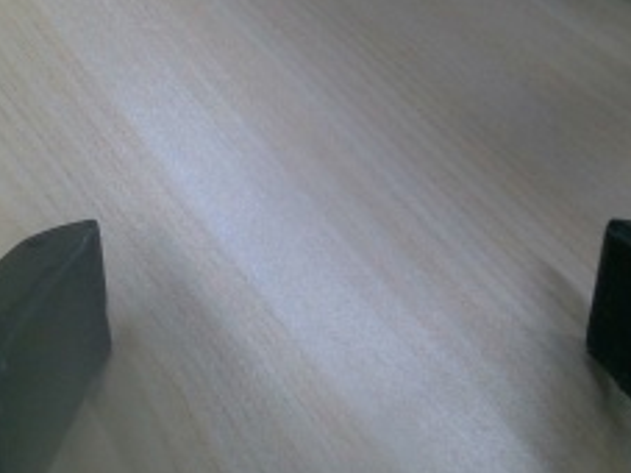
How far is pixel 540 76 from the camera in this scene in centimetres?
12.9

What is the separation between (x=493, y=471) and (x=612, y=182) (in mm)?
60

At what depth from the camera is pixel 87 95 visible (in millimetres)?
126

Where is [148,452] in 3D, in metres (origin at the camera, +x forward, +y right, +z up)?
(0.094, -0.026, -0.033)

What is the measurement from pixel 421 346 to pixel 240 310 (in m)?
0.031

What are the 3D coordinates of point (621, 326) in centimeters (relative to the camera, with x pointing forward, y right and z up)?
(8.4, 4.2, -1.2)

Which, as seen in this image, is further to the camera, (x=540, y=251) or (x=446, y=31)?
(x=446, y=31)

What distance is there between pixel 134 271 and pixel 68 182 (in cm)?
2.5

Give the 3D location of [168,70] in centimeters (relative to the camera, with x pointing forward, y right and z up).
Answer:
(12.9, -3.2, 3.6)

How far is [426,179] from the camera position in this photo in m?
0.117

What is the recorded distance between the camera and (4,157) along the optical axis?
0.118 m

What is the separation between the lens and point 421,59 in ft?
0.430

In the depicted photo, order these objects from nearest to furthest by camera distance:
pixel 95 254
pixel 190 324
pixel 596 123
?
pixel 95 254, pixel 190 324, pixel 596 123

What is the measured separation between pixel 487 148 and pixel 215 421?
0.073 m

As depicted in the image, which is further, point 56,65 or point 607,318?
point 56,65

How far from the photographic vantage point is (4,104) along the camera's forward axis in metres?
0.124

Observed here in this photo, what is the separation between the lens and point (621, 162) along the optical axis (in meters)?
0.120

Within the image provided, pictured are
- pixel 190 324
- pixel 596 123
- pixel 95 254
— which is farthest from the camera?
pixel 596 123

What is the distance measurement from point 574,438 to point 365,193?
0.054m

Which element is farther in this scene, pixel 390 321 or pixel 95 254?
pixel 390 321

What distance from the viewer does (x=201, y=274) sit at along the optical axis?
10.8 centimetres

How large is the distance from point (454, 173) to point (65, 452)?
8.4cm

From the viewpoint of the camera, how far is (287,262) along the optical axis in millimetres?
109
